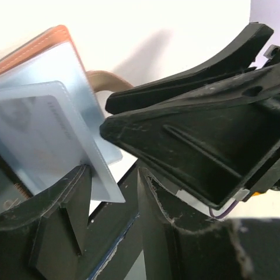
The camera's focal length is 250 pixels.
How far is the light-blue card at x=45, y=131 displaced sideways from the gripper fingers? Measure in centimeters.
left: 3.5 centimeters
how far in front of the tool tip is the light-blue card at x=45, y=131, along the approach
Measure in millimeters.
6 millimeters
